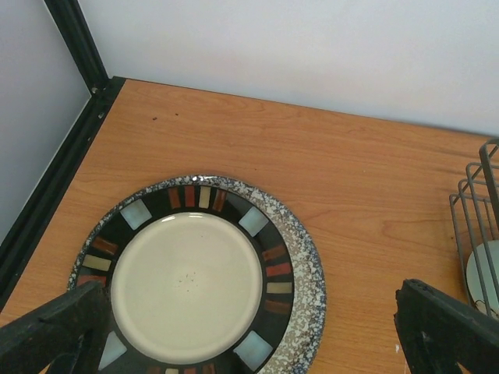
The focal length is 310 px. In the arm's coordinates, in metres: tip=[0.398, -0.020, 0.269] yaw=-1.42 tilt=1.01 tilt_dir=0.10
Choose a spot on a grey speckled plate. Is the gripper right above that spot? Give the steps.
Grey speckled plate: pixel (291, 354)
Where the gripper would land: (230, 357)
Error right in the image ≈ 0.061 m
Error up in the image ≈ 0.003 m
Image right, in the arm's axes = (cos(yaw), sin(yaw)) = (cos(-1.42), sin(-1.42)) = (0.150, -0.989)
Image up, in the arm's axes = (-sin(yaw), cos(yaw)) = (0.989, 0.150)
Move = error right × image right + error up × image up = 0.061 × (0.150, -0.989) + 0.003 × (0.989, 0.150) = (0.012, -0.060) m
New position = tip + move = (0.398, -0.020) + (0.012, -0.060) = (0.410, -0.080) m
Length of the move = √(0.012² + (-0.060)²) = 0.061 m
Lined up (within 0.02 m)? 0.061 ≥ 0.02, so no
